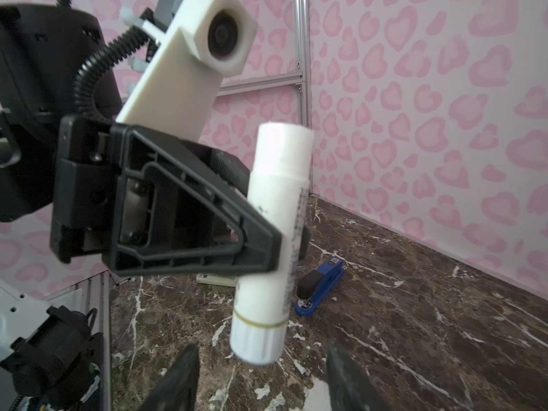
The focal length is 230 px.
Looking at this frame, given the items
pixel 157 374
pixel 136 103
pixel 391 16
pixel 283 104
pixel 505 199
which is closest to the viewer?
pixel 136 103

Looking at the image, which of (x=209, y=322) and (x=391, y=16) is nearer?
(x=209, y=322)

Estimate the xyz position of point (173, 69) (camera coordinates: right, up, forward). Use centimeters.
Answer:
(-5.4, 6.7, 11.9)

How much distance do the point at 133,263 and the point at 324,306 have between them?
435mm

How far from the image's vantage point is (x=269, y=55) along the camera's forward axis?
0.716m

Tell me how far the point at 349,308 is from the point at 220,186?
1.483 feet

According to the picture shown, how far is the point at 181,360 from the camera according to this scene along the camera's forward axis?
0.077m

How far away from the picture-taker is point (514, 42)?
414 millimetres

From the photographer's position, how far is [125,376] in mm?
380

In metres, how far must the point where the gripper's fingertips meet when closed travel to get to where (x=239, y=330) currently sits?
0.008

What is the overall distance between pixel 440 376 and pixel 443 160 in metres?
0.409

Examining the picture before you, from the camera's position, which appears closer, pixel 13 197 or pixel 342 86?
pixel 13 197

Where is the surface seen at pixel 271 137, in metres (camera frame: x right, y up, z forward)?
(-0.001, 0.024, 0.087)

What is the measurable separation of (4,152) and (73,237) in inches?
4.75

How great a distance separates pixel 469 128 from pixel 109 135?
2.047 feet

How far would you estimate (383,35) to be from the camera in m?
0.570

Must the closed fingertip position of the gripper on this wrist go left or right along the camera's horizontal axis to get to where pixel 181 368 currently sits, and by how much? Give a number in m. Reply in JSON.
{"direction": "left", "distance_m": 0.024}

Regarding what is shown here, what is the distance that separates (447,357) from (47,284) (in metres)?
0.863

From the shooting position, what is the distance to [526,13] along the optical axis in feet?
1.298

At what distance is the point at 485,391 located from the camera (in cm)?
33.3

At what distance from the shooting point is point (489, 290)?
471mm

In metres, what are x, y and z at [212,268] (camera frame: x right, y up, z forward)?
(-0.025, -0.024, 0.092)

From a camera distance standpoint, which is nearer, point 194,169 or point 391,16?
point 194,169

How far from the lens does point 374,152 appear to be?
2.227 feet

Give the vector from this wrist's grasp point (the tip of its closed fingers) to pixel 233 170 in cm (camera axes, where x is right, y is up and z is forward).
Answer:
(-1.7, 7.0, 3.9)

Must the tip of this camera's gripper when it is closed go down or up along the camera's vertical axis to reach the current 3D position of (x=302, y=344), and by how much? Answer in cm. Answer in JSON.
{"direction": "down", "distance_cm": 17.8}

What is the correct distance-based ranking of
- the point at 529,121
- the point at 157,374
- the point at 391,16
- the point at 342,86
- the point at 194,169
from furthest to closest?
the point at 342,86 > the point at 391,16 > the point at 529,121 > the point at 157,374 > the point at 194,169
